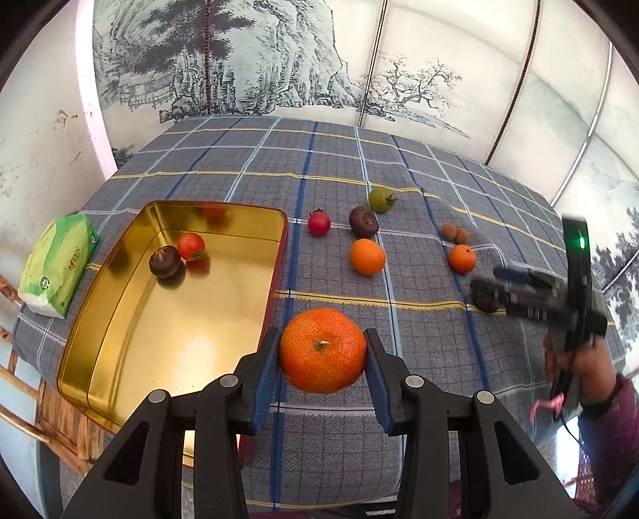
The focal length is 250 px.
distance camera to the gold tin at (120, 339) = 177 mm
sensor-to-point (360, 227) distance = 284 mm
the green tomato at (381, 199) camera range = 321 mm
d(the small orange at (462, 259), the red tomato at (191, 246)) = 317 mm
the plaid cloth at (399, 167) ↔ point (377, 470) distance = 478 mm
